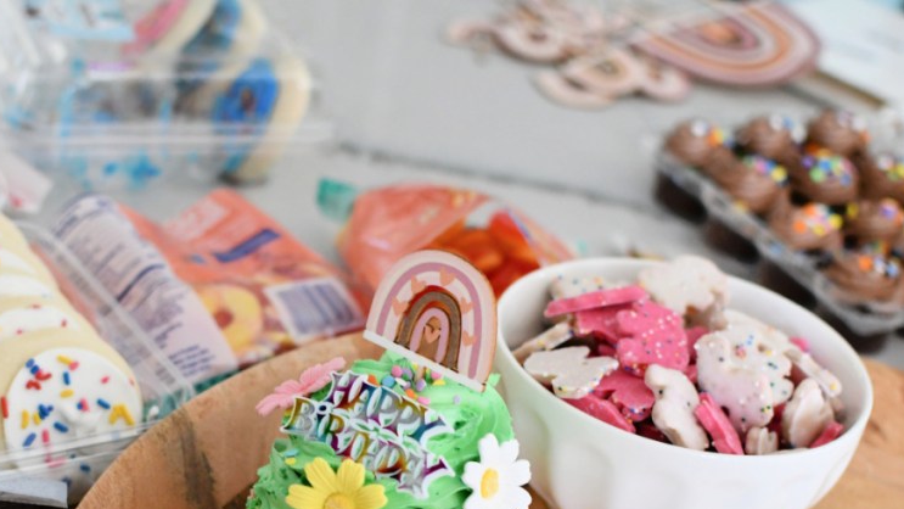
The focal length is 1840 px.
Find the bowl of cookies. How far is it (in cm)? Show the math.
Position in the image: (675, 403)
Edge pixels: (497, 354), (851, 456)
Apparent size = √((851 − 497)² + (456 − 354)²) = 368 px
Physical size ≈ 11.2 cm
Depth = focal length × physical size / apparent size = 1840 × 11.2 / 368 = 56.0 cm
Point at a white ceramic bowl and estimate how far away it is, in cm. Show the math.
Position in the image: (667, 475)
Edge pixels: (514, 419), (838, 475)
Apparent size = √((838 − 514)² + (475 − 419)²) = 329 px
Physical size ≈ 9.9 cm
Depth = focal length × physical size / apparent size = 1840 × 9.9 / 329 = 55.4 cm
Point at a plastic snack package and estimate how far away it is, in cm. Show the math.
Position in the image: (212, 280)
Edge pixels: (55, 228), (359, 328)
Apparent size = √((359 − 55)² + (328 − 228)²) = 320 px
Physical size ≈ 11.7 cm
Depth = focal length × physical size / apparent size = 1840 × 11.7 / 320 = 67.3 cm
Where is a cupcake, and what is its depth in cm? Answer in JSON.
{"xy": [389, 496], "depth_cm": 50.4}
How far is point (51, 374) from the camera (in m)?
0.57
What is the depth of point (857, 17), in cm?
97.9
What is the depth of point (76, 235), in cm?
68.4
